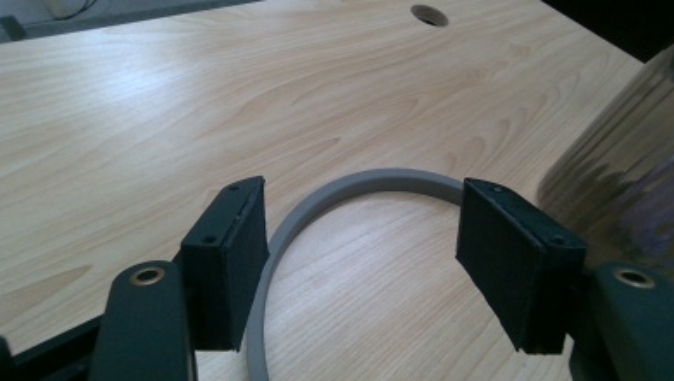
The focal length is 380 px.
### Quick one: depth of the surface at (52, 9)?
1.261 metres

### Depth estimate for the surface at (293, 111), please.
0.287 metres

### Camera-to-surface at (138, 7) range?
1.413 metres

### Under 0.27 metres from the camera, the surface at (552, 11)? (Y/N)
N

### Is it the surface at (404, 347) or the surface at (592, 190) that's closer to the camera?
The surface at (404, 347)

